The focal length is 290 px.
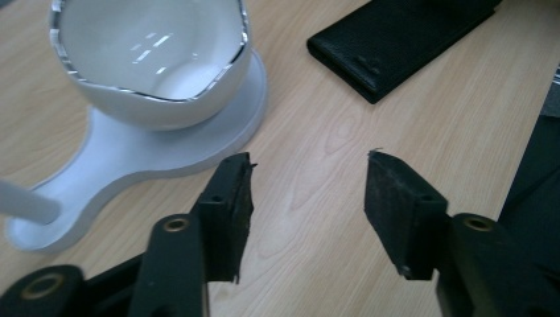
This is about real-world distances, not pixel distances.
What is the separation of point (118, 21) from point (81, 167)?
122 millimetres

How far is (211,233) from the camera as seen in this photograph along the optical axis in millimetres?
74

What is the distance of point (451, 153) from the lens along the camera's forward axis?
23.3 centimetres

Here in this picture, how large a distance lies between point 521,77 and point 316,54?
0.190 metres

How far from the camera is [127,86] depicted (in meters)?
0.239

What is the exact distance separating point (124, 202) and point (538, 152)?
338 mm

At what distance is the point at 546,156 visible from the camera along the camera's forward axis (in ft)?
0.743

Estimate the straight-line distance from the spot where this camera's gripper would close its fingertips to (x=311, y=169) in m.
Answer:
0.123

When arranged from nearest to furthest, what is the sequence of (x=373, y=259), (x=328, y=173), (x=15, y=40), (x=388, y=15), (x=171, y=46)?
(x=373, y=259) < (x=328, y=173) < (x=171, y=46) < (x=388, y=15) < (x=15, y=40)

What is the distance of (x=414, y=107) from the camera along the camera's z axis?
0.841 feet

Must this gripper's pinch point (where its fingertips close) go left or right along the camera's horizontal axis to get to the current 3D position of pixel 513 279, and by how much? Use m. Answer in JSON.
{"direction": "right", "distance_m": 0.033}

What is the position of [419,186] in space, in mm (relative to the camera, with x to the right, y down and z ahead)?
(38, 8, 77)

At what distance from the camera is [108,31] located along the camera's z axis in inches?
8.59

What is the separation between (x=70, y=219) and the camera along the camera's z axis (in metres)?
0.217

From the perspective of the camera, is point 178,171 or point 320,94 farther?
point 320,94

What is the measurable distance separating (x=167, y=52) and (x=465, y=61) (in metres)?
0.285

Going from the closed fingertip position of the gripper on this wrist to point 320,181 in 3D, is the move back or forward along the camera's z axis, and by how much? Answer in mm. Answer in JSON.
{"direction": "forward", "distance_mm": 117}

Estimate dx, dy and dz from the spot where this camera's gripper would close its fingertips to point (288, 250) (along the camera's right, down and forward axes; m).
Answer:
(-0.004, 0.059, 0.094)

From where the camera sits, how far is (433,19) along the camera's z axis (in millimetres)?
285

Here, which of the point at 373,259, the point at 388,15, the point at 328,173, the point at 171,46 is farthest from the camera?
the point at 388,15

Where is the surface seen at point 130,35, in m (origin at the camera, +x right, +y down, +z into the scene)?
(-0.124, -0.102, 0.235)

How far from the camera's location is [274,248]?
209 mm

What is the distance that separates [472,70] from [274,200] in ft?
0.737

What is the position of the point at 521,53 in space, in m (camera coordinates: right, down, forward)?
(0.232, -0.102, 0.275)

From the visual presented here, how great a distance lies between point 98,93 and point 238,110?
10.8cm

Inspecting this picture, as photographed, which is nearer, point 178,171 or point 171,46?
point 178,171

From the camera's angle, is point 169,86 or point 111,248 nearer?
point 111,248
